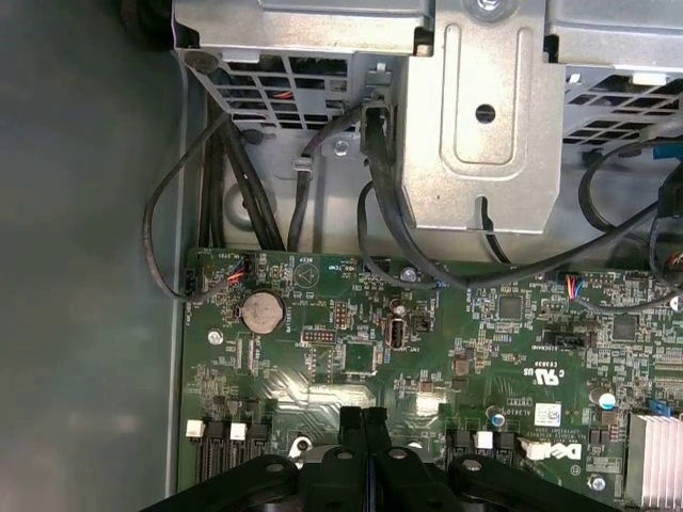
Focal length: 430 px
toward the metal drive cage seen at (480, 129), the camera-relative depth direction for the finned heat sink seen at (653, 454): closer
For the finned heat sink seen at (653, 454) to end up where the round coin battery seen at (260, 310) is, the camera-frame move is 7 in to the left, 3 in up and 0 in forward.
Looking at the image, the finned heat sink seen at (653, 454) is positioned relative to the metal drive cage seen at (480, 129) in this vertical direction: down.
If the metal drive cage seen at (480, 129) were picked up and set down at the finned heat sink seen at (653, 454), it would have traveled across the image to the right.
